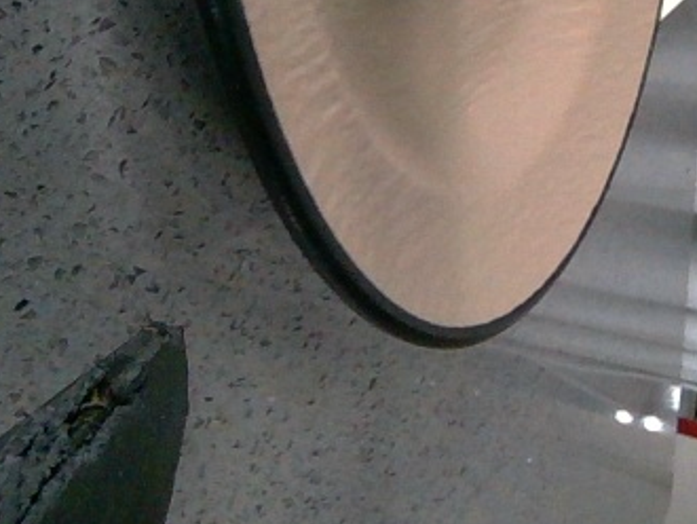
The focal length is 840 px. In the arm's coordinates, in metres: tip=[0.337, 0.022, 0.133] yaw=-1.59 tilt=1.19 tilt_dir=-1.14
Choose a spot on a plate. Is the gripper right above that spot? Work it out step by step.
Plate: pixel (465, 132)
Spot straight below the gripper: (19, 273)
Gap right in the image ≈ 0.097 m
Gap up in the image ≈ 0.018 m
Image right, in the arm's axes = (cos(yaw), sin(yaw)) = (cos(-1.59), sin(-1.59)) = (-0.019, -1.000)
Image up, in the arm's axes = (-sin(yaw), cos(yaw)) = (1.000, -0.019)
Move = gap right × image right + gap up × image up = 0.097 × (-0.019, -1.000) + 0.018 × (1.000, -0.019) = (0.016, -0.097) m
Goal = tip + move = (0.337, 0.022) + (0.016, -0.097) = (0.353, -0.075) m
Distance to move = √(0.016² + (-0.097)²) = 0.098 m
Lined up (within 0.02 m)? 0.098 ≥ 0.02, so no
